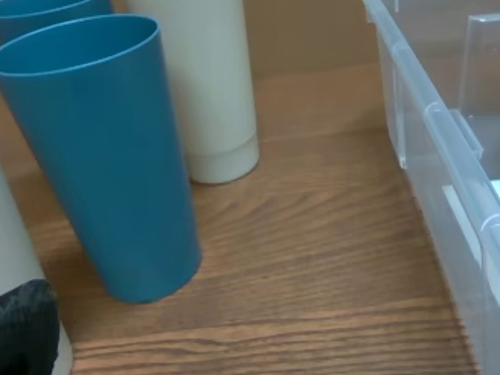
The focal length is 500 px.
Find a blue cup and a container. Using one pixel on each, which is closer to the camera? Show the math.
Blue cup: pixel (78, 73), depth ~ 23.1 cm
Container: pixel (474, 23), depth ~ 43.5 cm
Depths: 23.1 < 43.5
Answer: blue cup
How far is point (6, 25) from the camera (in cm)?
33.8
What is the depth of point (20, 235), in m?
0.236
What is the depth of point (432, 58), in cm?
45.3
